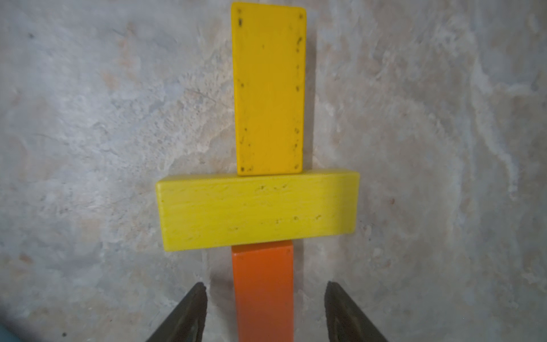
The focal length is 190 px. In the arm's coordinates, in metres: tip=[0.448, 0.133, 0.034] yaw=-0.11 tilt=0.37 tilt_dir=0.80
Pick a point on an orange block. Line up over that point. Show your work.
Orange block: at (263, 284)
Going straight down, the gripper lands at: (266, 290)
Error right in the picture ≈ -0.002 m
Error up in the picture ≈ 0.005 m
Picture right, in the arm's axes = (cos(yaw), sin(yaw)) = (cos(-0.11), sin(-0.11)) = (0.994, -0.110)
Picture up, in the arm's axes = (-sin(yaw), cos(yaw)) = (0.110, 0.994)
Move = error right * picture right + error up * picture up = -0.002 * (0.994, -0.110) + 0.005 * (0.110, 0.994) = (-0.001, 0.005) m
Goal = tip + move = (0.448, 0.133) + (-0.001, 0.005) = (0.447, 0.138) m
Distance to move = sqrt((-0.001)^2 + 0.005^2) = 0.005 m
Lined up before moving (within 0.02 m)? 0.005 < 0.02, so yes
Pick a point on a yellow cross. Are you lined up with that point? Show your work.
Yellow cross: at (257, 207)
Going straight down, the gripper lands at: (266, 290)
Error right in the picture ≈ -0.005 m
Error up in the picture ≈ 0.042 m
Picture right, in the arm's axes = (cos(yaw), sin(yaw)) = (cos(-0.11), sin(-0.11)) = (0.994, -0.110)
Picture up, in the arm's axes = (-sin(yaw), cos(yaw)) = (0.110, 0.994)
Move = error right * picture right + error up * picture up = -0.005 * (0.994, -0.110) + 0.042 * (0.110, 0.994) = (0.000, 0.042) m
Goal = tip + move = (0.448, 0.133) + (0.000, 0.042) = (0.448, 0.175) m
Distance to move = sqrt(0.000^2 + 0.042^2) = 0.042 m
Lined up (within 0.02 m)? 0.042 >= 0.02, so no
